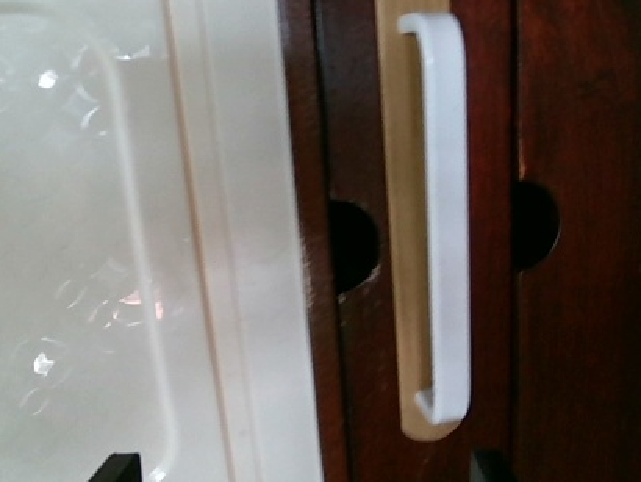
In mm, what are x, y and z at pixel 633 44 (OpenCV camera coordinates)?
(130, -81, 244)

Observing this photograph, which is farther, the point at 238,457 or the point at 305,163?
the point at 238,457

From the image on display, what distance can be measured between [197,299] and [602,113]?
0.186 metres

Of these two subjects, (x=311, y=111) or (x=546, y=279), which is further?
(x=546, y=279)

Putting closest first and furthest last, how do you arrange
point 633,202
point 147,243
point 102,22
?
point 102,22 < point 147,243 < point 633,202

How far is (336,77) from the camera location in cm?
23.3

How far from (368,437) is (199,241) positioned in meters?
0.120

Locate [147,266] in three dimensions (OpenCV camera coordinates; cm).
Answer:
(-6.8, 1.0, 24.2)

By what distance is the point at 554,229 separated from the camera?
0.261 m

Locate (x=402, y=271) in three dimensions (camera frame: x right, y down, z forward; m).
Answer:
(0.035, 0.013, 0.256)

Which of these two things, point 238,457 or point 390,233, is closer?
point 390,233

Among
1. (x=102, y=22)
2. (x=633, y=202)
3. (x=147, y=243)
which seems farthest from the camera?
(x=633, y=202)

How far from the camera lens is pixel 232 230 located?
0.797ft

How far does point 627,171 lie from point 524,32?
78 millimetres

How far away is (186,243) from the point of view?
24.2 centimetres

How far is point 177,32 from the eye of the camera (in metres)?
0.221

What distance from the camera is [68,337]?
0.806 feet

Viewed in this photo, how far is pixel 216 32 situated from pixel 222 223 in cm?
7.2

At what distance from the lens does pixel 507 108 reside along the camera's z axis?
0.802 ft

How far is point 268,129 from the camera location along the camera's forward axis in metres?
0.234

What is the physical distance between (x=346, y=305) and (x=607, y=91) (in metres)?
0.142

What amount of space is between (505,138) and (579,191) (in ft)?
0.140

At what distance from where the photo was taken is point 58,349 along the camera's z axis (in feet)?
0.808
